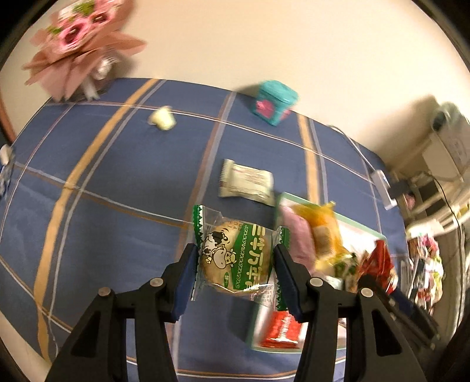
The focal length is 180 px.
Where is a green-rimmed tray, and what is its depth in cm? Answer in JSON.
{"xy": [364, 229], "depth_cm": 29.5}
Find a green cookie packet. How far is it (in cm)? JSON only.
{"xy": [235, 256], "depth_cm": 10.8}
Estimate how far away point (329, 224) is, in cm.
24.2
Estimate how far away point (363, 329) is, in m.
0.04
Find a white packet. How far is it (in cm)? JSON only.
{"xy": [247, 182], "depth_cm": 27.6}
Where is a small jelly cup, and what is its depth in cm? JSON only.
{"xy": [162, 119], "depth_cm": 28.6}
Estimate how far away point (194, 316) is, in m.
0.19
